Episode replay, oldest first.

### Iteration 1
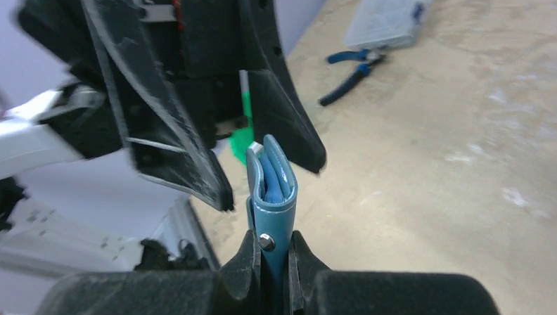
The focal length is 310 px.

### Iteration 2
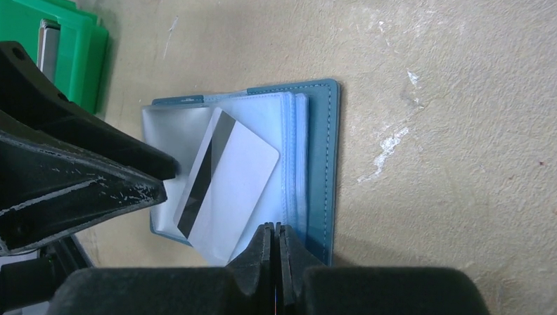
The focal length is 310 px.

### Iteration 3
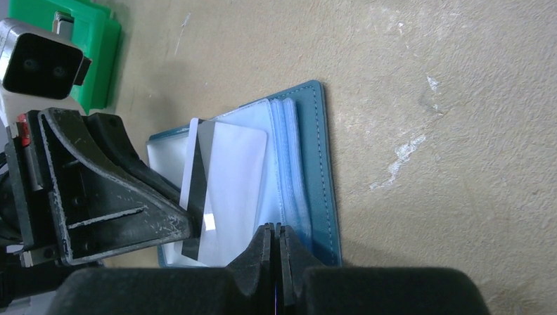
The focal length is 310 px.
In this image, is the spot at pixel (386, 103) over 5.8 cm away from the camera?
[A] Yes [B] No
[A]
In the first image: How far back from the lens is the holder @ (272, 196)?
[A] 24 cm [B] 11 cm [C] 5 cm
[B]
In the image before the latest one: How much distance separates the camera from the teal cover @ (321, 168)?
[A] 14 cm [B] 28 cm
[A]
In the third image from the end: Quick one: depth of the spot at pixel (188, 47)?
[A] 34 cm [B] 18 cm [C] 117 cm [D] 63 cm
[B]
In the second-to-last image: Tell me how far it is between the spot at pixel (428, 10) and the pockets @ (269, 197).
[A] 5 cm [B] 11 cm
[B]
